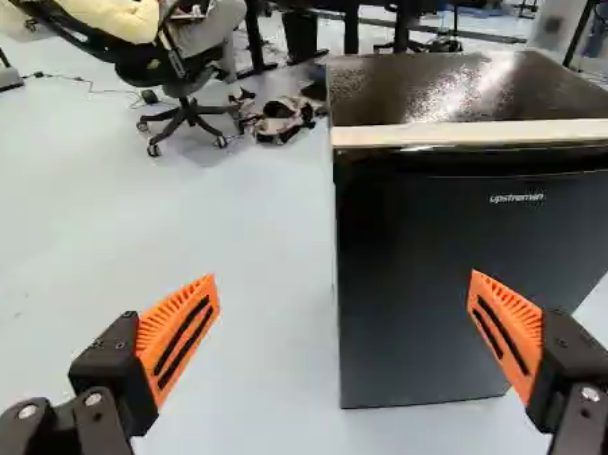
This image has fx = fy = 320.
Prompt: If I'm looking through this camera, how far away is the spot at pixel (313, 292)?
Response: 46.6 inches

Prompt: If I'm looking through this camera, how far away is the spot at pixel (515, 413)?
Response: 32.5 inches

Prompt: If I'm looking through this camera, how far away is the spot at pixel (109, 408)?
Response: 4.4 inches

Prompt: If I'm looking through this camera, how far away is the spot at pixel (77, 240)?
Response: 61.2 inches

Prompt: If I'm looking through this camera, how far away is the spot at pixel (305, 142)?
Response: 80.8 inches

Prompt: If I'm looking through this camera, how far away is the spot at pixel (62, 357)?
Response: 44.3 inches

